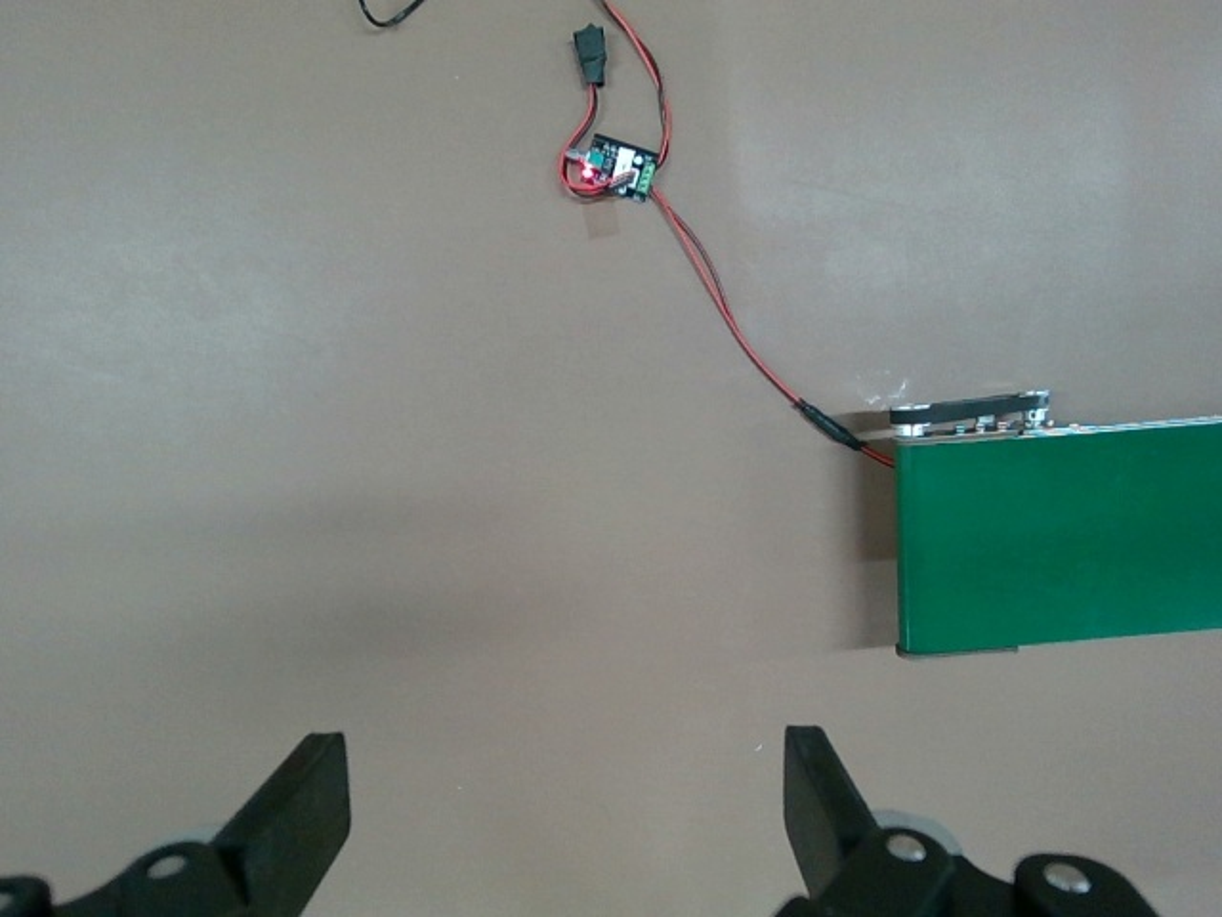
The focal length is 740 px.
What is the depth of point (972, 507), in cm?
50.1
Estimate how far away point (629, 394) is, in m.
0.559
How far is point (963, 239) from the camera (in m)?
0.541
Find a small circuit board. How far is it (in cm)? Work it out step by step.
Pixel: (617, 163)
Edges: (584, 156), (651, 179)
Size in the image = √((651 - 584)² + (179 - 156)²) = 71 px
Physical size ≈ 5.0 cm
Distance = focal length · physical size / size in the image = 740 · 5.0 / 71 = 52.1 cm
